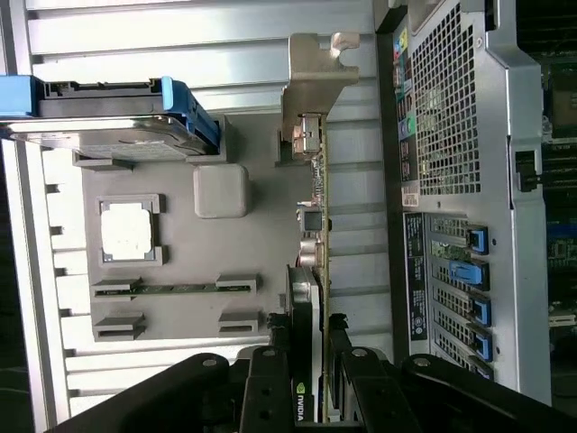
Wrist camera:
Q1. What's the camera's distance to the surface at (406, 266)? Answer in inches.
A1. 12.9

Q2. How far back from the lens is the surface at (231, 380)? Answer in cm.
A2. 10.0

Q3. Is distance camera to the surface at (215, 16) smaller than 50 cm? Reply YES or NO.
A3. YES

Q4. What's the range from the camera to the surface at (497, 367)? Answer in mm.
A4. 192

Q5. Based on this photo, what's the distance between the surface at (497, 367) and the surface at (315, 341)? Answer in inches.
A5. 4.8

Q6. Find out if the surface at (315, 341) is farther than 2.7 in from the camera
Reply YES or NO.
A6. YES

